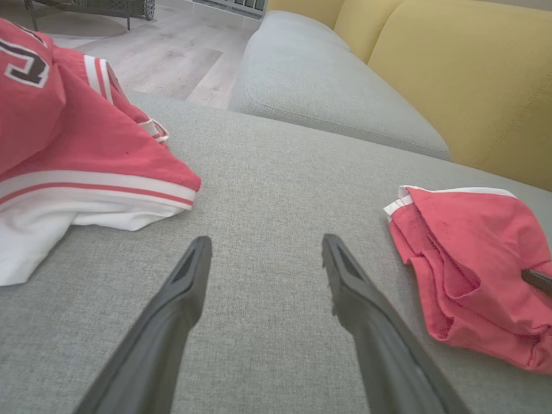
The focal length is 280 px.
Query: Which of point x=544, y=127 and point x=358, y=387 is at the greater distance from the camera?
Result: point x=544, y=127
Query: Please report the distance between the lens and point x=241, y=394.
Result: roughly 0.152 m
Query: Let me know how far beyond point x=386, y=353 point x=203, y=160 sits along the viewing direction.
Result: roughly 0.234 m
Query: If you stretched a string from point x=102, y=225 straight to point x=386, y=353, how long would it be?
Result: roughly 0.203 m
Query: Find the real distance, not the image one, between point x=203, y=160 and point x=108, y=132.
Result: roughly 0.114 m
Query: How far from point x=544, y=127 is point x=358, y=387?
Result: roughly 0.765 m
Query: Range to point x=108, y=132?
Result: roughly 0.189 m
